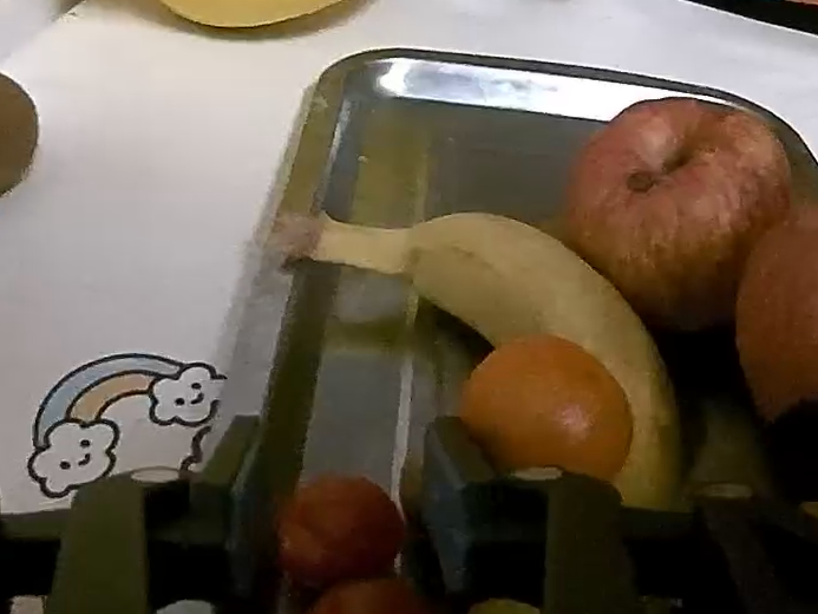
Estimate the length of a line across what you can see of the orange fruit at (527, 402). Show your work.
Physical size ~ 3.2 cm
Opposite edges: (461, 396), (629, 413)
Size in pixels = sqrt((629 - 461)**2 + (413 - 396)**2) = 169 px
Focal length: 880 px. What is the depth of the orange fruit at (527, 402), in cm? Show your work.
Depth = focal length * physical size / size in pixels = 880 * 3.2 / 169 = 16.7 cm
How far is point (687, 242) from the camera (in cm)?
20.1
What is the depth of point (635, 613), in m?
0.07
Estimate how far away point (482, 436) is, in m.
0.16
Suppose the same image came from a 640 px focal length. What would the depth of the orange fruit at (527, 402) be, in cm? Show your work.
Depth = focal length * physical size / size in pixels = 640 * 3.2 / 169 = 12.1 cm
